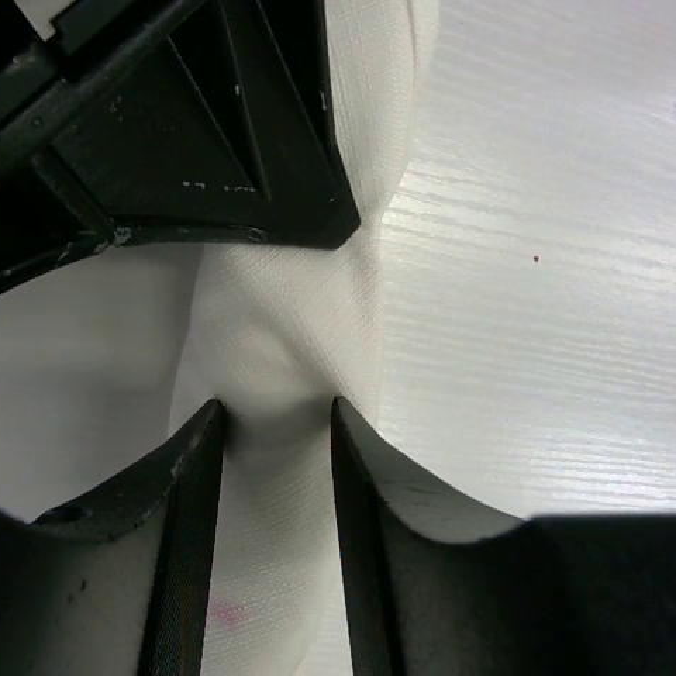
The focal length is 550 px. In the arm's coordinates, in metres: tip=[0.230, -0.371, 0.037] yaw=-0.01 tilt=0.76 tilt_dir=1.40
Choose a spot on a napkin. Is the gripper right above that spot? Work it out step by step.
Napkin: pixel (286, 317)
Where the gripper would land: (269, 402)
Offset right in the picture ~ 0.004 m
Offset up in the picture ~ 0.024 m
Picture right, in the arm's axes = (cos(yaw), sin(yaw)) = (cos(-0.01), sin(-0.01)) = (1.000, -0.010)
Picture up, in the arm's axes = (-sin(yaw), cos(yaw)) = (0.010, 1.000)
Move = offset right * picture right + offset up * picture up = 0.004 * (1.000, -0.010) + 0.024 * (0.010, 1.000) = (0.004, 0.024) m
Goal = tip + move = (0.230, -0.371) + (0.004, 0.024) = (0.234, -0.347) m
Distance to move = sqrt(0.004**2 + 0.024**2) = 0.024 m
Lined up (within 0.02 m)? 0.024 >= 0.02, so no
